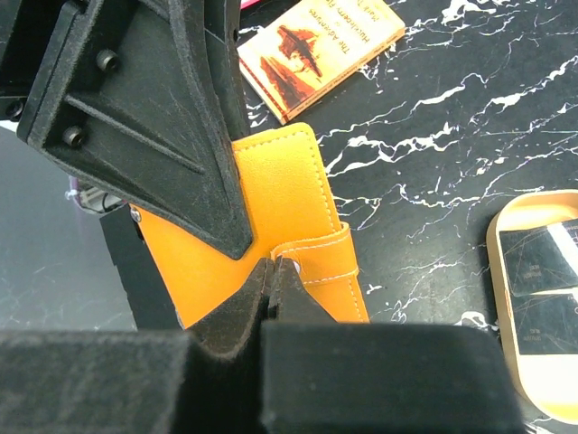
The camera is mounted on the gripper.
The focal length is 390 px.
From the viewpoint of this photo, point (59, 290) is 47cm away.
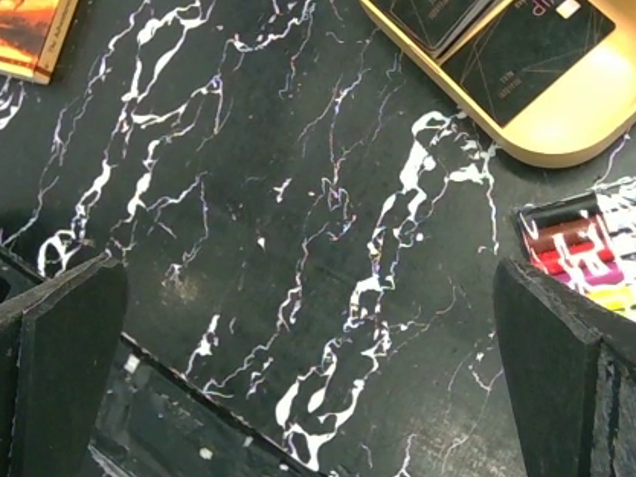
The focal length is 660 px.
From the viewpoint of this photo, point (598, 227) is 33cm away.
